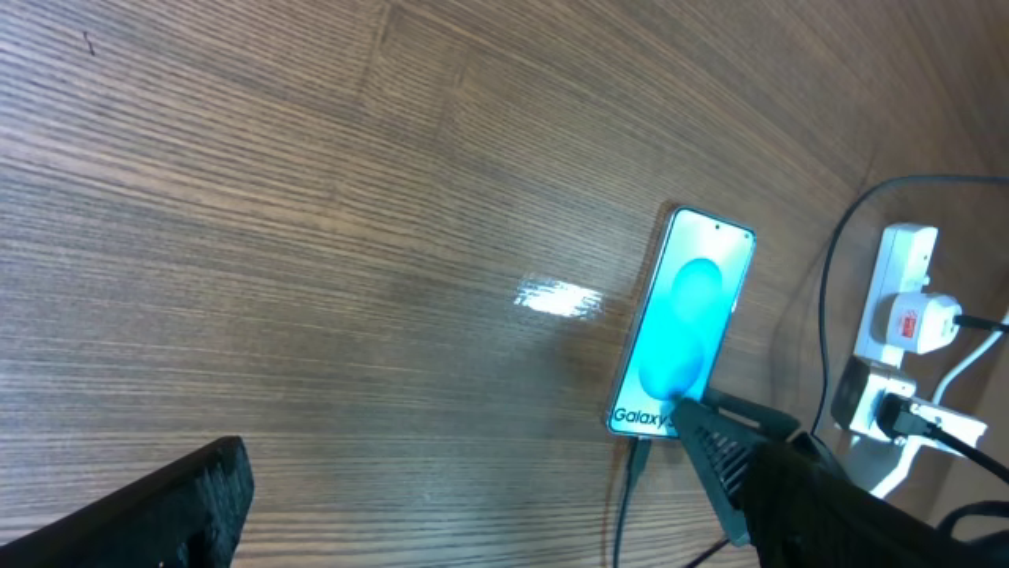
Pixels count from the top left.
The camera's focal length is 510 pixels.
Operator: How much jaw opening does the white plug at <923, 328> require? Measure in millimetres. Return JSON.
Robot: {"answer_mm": 56}
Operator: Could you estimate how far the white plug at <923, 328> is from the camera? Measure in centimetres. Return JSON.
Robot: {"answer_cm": 42.8}
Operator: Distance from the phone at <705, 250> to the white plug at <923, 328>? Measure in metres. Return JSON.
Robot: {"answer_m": 0.260}
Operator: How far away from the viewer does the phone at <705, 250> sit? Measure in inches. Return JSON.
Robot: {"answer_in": 12.5}
